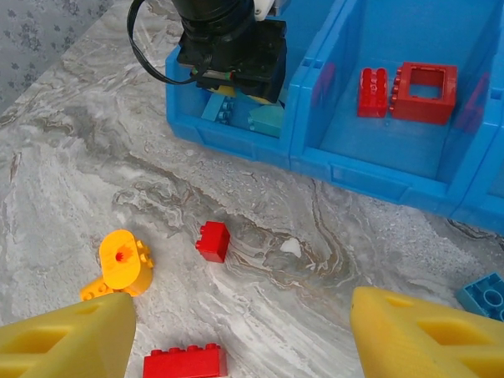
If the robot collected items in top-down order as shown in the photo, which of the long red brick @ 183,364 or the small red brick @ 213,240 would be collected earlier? the small red brick
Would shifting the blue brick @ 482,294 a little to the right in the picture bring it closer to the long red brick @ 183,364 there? no
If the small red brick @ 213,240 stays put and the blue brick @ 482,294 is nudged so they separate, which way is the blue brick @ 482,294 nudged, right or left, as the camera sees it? right
